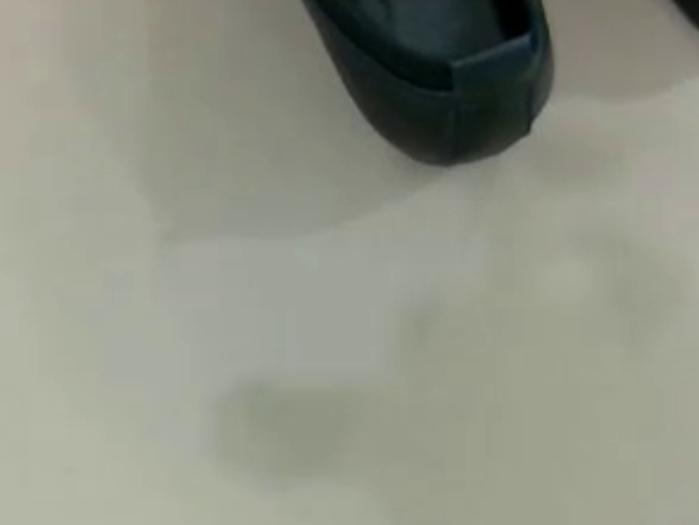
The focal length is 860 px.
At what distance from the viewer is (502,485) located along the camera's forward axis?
337 mm

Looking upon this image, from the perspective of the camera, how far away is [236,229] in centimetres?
33.5

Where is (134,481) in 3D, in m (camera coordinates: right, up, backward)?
(-0.087, -0.089, -0.336)

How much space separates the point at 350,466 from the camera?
0.336 metres

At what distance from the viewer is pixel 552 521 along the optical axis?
33.8cm

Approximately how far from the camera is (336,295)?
33.6 centimetres

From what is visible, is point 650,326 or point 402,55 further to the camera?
point 650,326

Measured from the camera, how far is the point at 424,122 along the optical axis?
0.869 ft

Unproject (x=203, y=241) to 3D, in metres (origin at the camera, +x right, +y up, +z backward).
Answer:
(-0.057, 0.009, -0.335)

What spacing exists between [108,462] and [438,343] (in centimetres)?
14.2

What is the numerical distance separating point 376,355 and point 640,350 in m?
0.108

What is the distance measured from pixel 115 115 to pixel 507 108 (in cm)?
16.0

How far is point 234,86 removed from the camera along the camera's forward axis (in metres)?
0.334

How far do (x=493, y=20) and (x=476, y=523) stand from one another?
19.4 centimetres

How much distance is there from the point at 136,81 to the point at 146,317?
95 mm

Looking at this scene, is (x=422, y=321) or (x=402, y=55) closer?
(x=402, y=55)

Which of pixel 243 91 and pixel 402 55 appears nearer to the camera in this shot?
pixel 402 55

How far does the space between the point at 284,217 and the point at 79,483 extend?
138mm

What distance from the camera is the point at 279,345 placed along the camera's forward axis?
1.101ft

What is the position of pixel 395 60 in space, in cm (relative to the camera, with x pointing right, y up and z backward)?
(1.4, 5.9, -24.6)

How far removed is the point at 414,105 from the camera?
0.845ft
